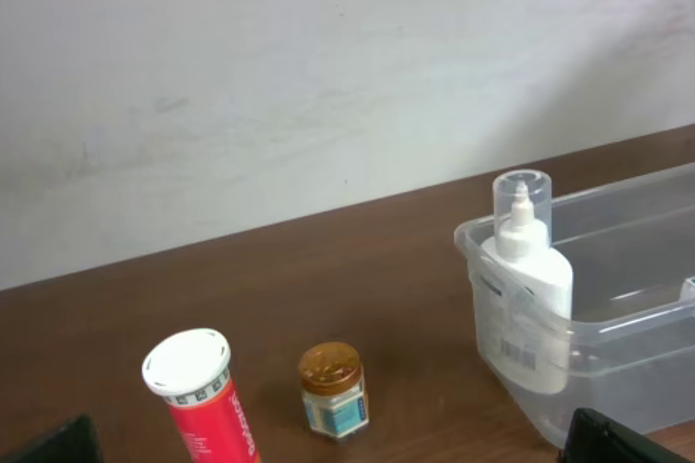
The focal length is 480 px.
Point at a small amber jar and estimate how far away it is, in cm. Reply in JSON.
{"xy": [330, 363], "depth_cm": 29.3}
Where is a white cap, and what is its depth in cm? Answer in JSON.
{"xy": [185, 361], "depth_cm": 17.7}
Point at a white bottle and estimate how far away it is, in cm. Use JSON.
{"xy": [531, 352], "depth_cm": 26.7}
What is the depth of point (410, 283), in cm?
45.3
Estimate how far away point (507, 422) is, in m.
0.298
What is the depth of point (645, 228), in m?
0.344
